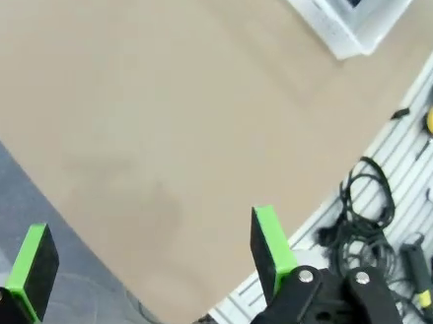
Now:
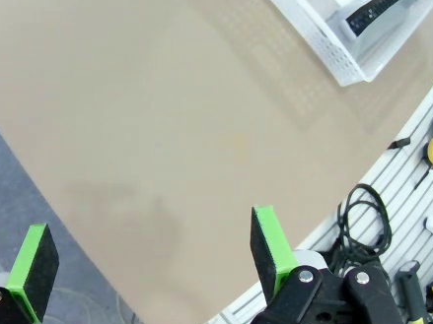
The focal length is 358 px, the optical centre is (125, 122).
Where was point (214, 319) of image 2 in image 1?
[221, 302]
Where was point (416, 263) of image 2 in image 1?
[420, 235]
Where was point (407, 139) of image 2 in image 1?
[407, 109]
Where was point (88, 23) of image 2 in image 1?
[72, 8]
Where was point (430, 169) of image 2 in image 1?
[430, 140]
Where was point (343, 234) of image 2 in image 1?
[346, 209]
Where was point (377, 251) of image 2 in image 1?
[381, 225]
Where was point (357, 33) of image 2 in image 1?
[353, 5]
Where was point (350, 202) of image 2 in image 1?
[352, 175]
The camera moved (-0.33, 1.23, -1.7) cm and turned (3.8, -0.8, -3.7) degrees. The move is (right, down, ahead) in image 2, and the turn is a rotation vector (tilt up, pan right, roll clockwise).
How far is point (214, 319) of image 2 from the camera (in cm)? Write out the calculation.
In image 1: (221, 302)
Lens distortion: too large to triangulate
Estimated depth ≈ 54.6 cm
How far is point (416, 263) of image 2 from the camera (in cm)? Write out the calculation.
In image 1: (420, 235)
Lens distortion: too large to triangulate
Estimated depth ≈ 49.3 cm
